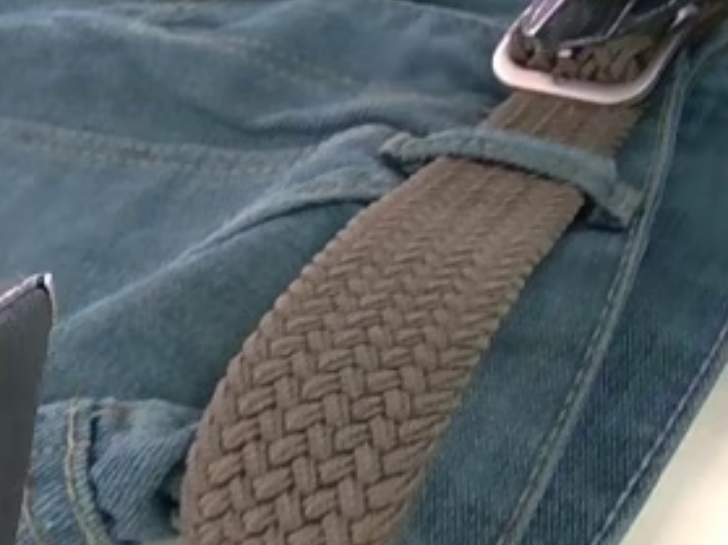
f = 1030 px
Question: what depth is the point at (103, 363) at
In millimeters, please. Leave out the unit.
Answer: 188

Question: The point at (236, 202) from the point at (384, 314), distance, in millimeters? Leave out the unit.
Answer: 81

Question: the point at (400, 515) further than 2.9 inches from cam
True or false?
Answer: True.

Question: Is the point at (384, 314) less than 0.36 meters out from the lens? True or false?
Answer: True.

